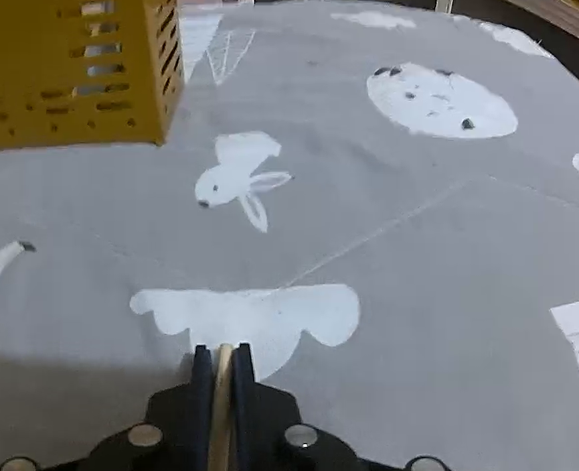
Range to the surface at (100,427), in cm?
Maybe 10.6cm.

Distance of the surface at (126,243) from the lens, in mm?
Close to 155mm.

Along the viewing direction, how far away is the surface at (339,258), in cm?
I'd estimate 15.9cm.

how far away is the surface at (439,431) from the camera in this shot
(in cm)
I'd estimate 11.6cm.

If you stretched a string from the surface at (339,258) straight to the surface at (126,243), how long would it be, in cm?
Close to 8.4cm.

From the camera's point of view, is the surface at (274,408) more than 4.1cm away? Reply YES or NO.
YES

